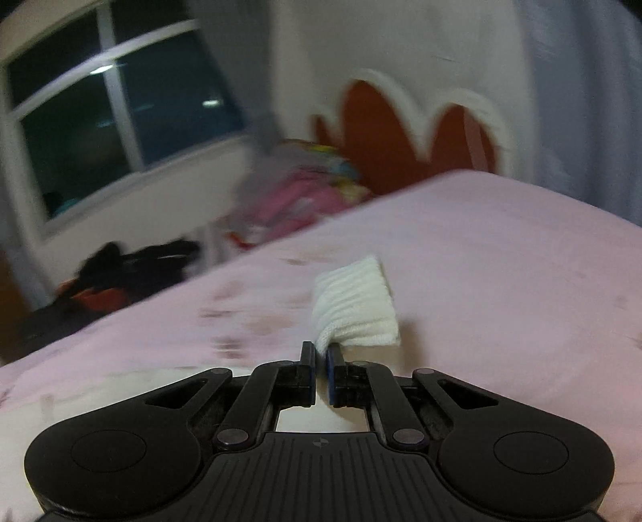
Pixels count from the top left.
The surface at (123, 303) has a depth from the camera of 101.3 centimeters.
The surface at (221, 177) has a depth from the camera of 174.3 centimeters.
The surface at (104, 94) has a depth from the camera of 123.9 centimeters.
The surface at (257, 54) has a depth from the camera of 141.5 centimeters.
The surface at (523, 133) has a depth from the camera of 59.7 centimeters.
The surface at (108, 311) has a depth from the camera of 98.1 centimeters.
